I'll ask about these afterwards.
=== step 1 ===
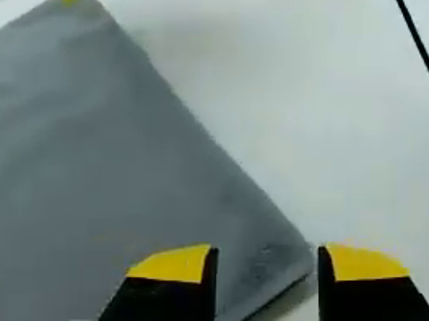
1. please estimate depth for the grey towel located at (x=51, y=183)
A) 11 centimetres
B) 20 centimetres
B
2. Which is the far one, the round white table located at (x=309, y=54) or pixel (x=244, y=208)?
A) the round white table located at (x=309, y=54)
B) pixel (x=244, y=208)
A
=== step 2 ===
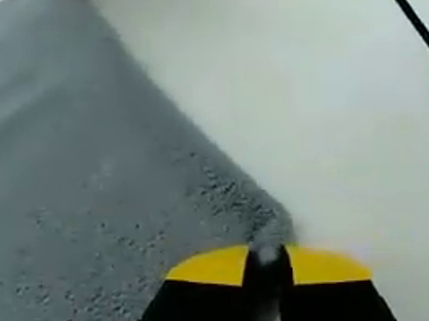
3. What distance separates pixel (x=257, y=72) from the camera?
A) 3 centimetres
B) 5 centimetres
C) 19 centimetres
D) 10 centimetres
C
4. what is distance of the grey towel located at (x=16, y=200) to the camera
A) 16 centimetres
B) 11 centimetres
A
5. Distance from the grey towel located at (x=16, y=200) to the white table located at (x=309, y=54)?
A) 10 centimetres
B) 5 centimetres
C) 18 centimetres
C
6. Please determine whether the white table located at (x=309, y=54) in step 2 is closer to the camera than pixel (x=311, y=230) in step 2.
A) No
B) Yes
A
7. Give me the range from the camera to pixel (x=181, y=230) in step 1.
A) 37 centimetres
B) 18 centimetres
B
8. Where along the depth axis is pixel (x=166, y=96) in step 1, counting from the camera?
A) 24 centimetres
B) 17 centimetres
A
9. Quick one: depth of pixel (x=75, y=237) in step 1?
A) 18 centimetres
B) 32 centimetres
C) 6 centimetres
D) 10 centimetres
A
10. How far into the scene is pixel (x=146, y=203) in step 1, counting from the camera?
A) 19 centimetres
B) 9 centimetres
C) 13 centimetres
A
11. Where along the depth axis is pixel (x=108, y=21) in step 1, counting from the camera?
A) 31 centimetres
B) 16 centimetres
A
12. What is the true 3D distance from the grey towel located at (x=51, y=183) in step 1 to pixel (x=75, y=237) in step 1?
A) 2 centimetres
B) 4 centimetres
B
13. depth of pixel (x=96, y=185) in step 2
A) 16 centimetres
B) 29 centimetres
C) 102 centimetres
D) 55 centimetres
A
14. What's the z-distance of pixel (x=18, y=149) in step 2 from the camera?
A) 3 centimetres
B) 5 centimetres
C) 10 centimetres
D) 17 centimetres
D
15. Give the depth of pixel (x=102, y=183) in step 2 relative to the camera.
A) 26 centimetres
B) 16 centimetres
B
